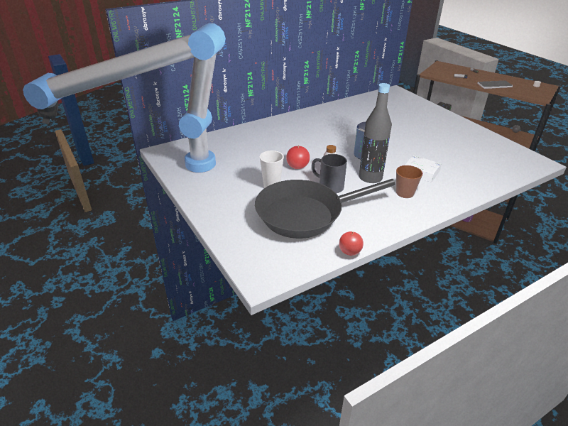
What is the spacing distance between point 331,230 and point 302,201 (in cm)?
14.5

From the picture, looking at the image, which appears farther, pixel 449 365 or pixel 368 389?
pixel 449 365

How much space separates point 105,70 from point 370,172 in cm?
81.1

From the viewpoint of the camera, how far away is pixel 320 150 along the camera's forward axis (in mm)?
1569

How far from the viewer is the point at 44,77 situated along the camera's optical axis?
4.131ft

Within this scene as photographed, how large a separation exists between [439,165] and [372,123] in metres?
0.298

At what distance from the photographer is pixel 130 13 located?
131.9 cm

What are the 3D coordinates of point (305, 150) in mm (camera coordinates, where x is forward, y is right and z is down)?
(1435, 69, -197)

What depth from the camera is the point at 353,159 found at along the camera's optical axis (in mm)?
1522

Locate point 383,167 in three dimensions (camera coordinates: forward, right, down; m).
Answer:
(1.388, 0.306, -0.141)

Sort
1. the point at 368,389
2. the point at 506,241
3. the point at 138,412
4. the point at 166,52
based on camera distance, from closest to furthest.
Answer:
the point at 368,389, the point at 166,52, the point at 138,412, the point at 506,241

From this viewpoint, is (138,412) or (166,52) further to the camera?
(138,412)

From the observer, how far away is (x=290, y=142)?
1.612 m

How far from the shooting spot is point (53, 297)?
2.211m

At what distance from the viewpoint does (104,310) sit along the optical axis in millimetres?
2151

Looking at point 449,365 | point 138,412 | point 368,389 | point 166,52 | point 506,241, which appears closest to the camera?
point 368,389

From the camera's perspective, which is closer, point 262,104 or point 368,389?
point 368,389

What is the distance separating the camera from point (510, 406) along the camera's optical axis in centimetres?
130.9

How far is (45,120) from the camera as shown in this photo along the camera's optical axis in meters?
1.435

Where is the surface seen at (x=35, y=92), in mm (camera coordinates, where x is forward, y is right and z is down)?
(1235, -680, -329)

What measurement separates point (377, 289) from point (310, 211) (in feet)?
3.751

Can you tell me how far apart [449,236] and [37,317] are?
219.2 cm

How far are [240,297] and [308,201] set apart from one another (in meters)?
0.394
